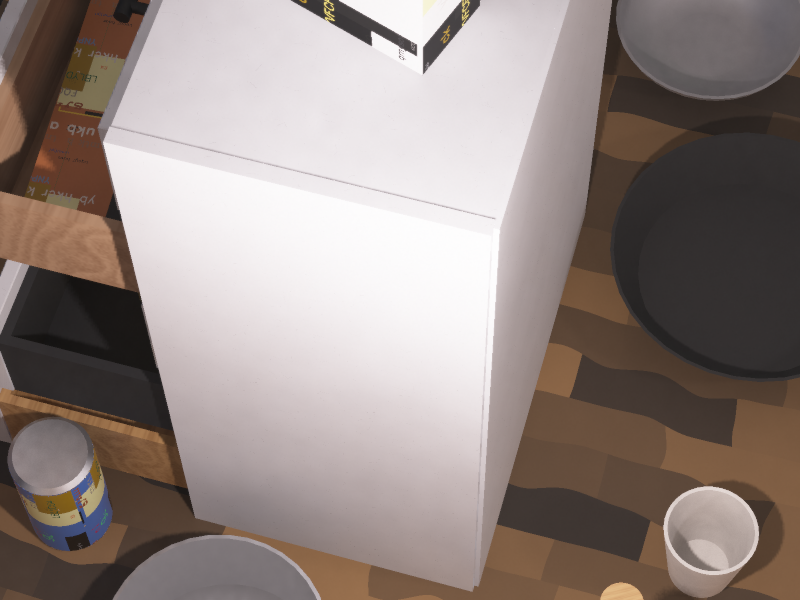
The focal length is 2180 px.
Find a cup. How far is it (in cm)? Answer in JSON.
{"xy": [708, 539], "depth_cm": 174.5}
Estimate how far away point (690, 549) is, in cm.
174.4
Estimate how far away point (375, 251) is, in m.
1.286
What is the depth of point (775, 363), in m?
1.822
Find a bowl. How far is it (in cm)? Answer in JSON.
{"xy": [711, 43], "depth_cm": 197.5}
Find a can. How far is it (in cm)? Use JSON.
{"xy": [60, 483], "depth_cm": 164.9}
